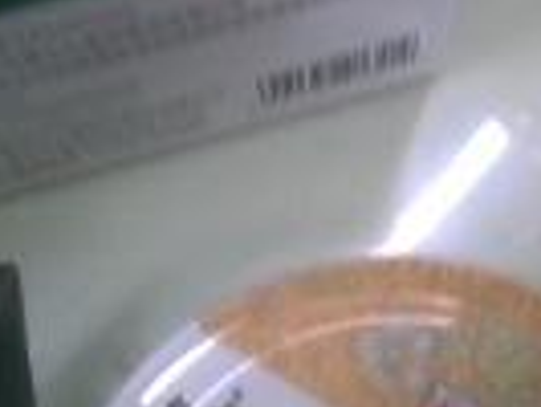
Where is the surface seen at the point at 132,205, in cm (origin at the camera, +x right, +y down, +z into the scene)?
(-1.9, 0.0, 12.4)

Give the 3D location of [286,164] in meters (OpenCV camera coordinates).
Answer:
(0.002, -0.005, 0.125)

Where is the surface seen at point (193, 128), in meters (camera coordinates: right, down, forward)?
(-0.010, -0.010, 0.120)

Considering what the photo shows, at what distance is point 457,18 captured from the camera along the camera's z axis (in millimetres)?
133

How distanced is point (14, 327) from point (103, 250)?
32mm

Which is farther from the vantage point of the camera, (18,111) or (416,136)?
(416,136)

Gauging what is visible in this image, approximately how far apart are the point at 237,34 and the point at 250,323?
0.112 ft

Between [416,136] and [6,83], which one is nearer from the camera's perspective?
[6,83]

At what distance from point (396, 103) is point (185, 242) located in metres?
0.04

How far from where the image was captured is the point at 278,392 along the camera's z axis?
3.51 inches

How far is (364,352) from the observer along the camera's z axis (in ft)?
0.30

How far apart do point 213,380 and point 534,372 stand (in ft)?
0.11

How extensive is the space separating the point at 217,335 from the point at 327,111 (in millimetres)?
47

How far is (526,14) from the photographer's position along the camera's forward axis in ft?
0.43

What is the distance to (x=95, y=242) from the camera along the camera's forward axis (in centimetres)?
12.3

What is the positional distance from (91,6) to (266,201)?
0.04 meters

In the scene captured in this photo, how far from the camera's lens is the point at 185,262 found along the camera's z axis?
12.1 cm

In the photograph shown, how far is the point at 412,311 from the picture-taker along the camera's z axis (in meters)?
0.09

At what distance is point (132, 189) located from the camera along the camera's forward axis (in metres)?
0.12

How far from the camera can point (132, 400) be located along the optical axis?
90 mm
